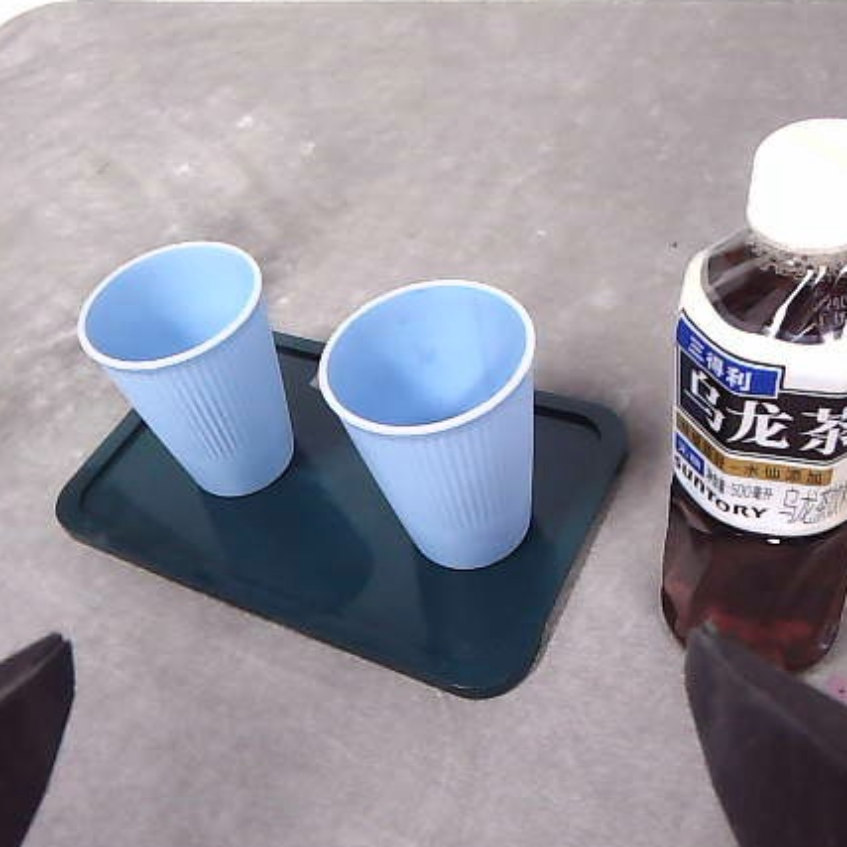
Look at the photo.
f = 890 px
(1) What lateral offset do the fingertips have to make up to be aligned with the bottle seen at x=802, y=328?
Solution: 10.3 centimetres right.
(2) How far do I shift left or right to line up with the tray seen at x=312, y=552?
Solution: 3.2 centimetres left.
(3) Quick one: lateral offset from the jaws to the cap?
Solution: 10.1 centimetres right.
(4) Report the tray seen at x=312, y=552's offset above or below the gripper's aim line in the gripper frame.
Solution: 12.7 centimetres down.
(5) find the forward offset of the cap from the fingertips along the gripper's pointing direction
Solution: About 11.0 centimetres.
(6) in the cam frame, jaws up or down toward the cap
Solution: Up.
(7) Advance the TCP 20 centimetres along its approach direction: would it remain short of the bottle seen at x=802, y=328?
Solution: No.
